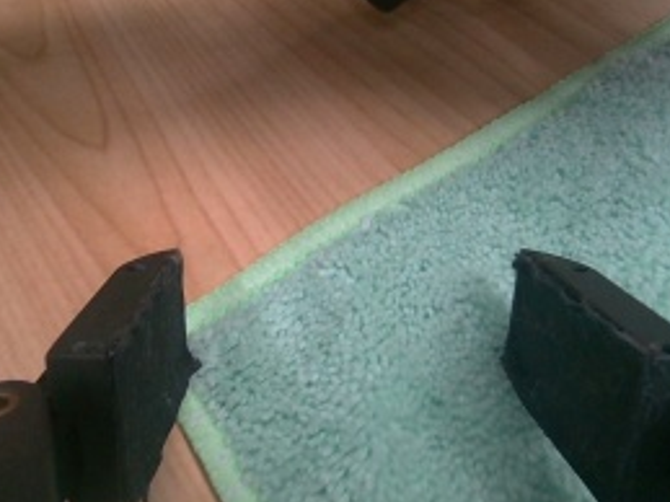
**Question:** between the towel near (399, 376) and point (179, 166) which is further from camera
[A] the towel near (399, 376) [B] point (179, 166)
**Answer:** B

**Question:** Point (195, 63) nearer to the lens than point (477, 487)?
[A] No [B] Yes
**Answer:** A

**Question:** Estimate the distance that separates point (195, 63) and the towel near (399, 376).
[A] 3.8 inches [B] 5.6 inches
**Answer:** A

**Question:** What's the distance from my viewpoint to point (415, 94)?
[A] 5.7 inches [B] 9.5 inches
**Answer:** A

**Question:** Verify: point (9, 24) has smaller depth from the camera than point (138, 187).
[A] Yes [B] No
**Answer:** B

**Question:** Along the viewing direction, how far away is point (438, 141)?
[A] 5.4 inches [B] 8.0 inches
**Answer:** A

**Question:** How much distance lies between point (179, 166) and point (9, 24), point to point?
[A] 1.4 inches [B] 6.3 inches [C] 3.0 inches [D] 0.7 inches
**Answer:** C

